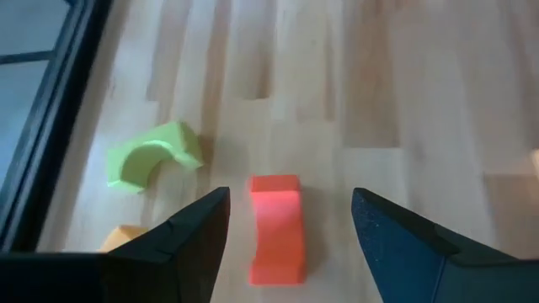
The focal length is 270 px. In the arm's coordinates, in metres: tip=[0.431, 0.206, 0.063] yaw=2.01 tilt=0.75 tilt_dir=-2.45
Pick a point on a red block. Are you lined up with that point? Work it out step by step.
Red block: pixel (276, 229)
Going straight down, the gripper lands at: (314, 223)
Error right in the image ≈ -0.021 m
Error up in the image ≈ -0.005 m
Image right, in the arm's axes = (cos(yaw), sin(yaw)) = (cos(2.01), sin(2.01)) = (-0.425, 0.905)
Image up, in the arm's axes = (-sin(yaw), cos(yaw)) = (-0.905, -0.425)
Move = error right × image right + error up × image up = -0.021 × (-0.425, 0.905) + (-0.005) × (-0.905, -0.425) = (0.013, -0.017) m
New position = tip + move = (0.431, 0.206) + (0.013, -0.017) = (0.444, 0.189) m
Distance to move = √(0.013² + (-0.017)²) = 0.021 m
Lined up (within 0.02 m)? 0.021 ≥ 0.02, so no
